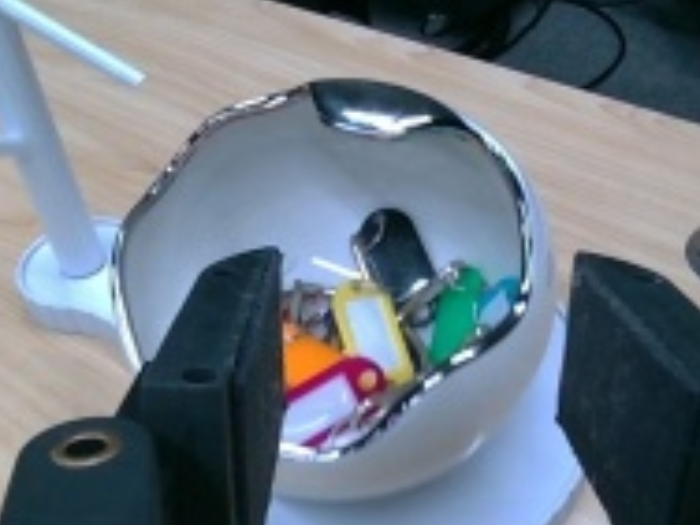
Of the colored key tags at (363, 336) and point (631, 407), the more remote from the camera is the colored key tags at (363, 336).
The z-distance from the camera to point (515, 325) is 210mm.
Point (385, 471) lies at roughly 221mm from the camera.
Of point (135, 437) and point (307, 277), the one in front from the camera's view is point (135, 437).
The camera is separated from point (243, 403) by 78mm.
